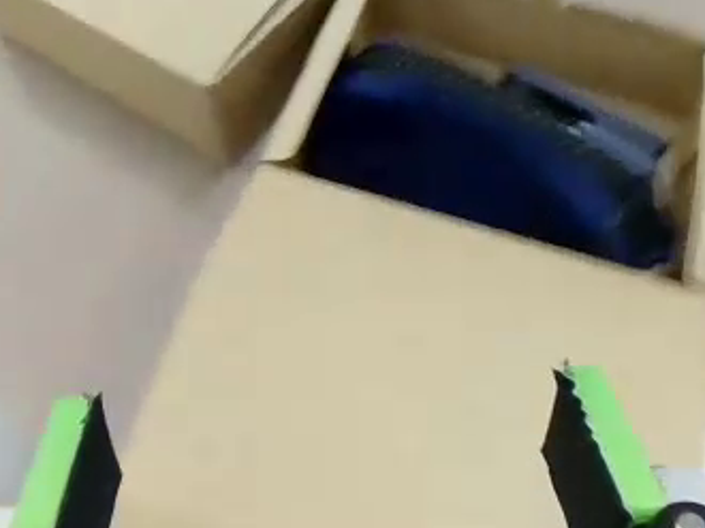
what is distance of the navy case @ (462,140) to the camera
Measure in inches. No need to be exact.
Around 16 inches
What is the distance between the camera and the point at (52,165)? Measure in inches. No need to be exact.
Around 19 inches
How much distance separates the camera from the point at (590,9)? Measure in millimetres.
Around 458 millimetres
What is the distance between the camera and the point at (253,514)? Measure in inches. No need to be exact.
Around 11 inches
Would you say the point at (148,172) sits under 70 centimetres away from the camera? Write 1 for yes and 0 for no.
1
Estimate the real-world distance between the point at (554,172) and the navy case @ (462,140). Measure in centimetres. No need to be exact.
Around 5 centimetres
